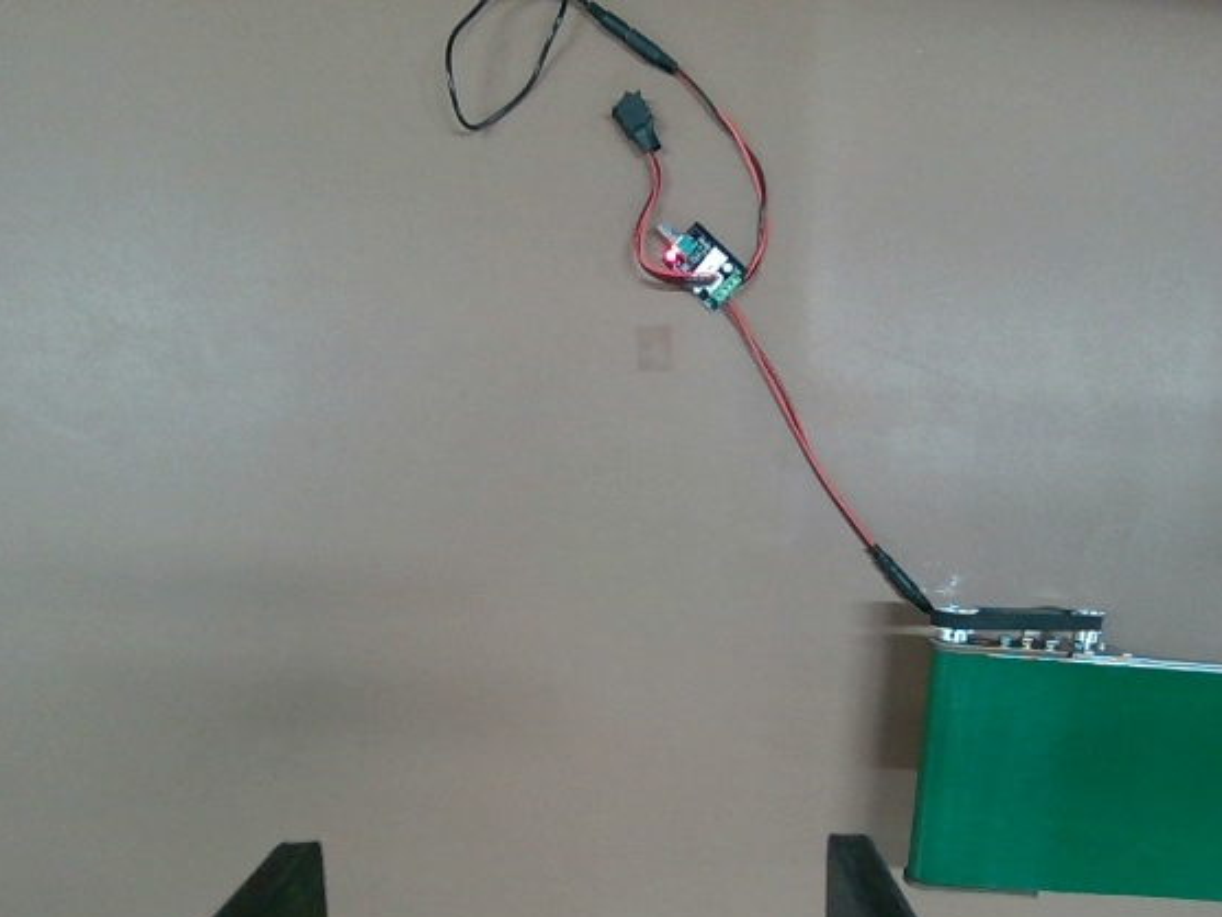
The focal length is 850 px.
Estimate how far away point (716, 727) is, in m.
0.591
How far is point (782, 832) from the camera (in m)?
0.599
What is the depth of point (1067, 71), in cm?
55.6
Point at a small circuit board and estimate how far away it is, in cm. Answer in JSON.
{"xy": [694, 253], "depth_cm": 55.5}
